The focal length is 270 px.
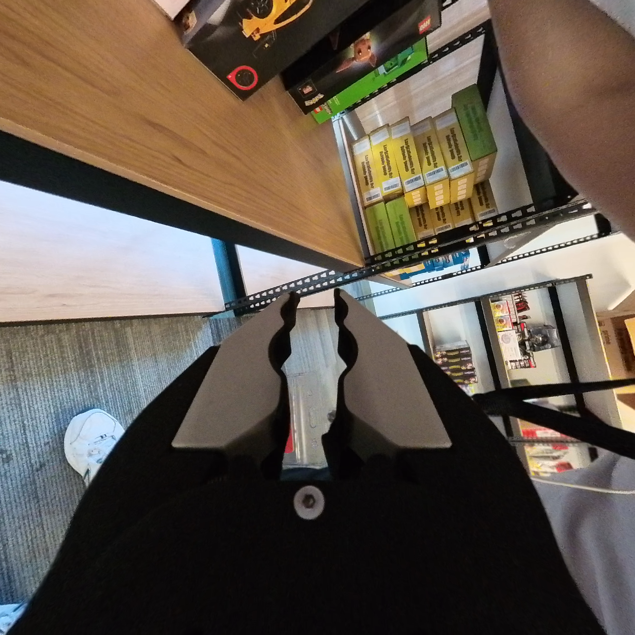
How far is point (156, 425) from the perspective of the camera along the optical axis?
6.8cm

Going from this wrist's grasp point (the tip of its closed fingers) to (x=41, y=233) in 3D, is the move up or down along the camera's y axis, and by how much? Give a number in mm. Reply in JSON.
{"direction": "up", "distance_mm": 173}

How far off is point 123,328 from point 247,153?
70.0 centimetres

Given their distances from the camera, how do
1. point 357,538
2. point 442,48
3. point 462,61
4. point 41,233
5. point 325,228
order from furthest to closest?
point 462,61, point 442,48, point 41,233, point 325,228, point 357,538

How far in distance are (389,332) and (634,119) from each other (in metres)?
0.281

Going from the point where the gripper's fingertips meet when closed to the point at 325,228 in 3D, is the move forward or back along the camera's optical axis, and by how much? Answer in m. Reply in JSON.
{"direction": "forward", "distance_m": 0.408}

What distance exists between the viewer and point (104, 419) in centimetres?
68.1

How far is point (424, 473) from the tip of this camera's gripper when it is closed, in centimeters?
10.9

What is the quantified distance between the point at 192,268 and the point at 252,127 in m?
0.674

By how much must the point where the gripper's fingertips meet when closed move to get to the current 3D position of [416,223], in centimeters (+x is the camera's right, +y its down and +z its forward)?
(41.2, -37.7, 95.1)

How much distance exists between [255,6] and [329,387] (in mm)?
1836

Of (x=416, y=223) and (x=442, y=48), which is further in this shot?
(x=416, y=223)

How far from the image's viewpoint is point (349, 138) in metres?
1.016

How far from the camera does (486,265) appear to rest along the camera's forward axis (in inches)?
68.82

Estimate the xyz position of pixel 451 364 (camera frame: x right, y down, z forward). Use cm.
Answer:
(120.3, 42.1, 239.6)

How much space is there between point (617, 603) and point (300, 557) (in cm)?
30.6

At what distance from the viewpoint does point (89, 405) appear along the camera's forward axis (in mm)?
681

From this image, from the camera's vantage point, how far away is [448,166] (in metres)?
0.876

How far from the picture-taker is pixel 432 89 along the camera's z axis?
971 mm

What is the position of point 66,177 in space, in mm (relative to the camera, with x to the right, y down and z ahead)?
(-178, -100, 190)

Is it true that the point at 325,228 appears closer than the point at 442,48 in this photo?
Yes

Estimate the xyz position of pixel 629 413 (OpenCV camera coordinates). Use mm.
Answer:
(2310, 711, 1972)

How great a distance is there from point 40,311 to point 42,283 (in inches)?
2.53

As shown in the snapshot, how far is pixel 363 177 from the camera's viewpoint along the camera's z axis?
999 mm

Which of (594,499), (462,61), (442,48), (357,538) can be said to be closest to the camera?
(357,538)

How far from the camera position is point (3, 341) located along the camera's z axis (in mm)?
576

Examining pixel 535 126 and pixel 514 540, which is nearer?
pixel 514 540
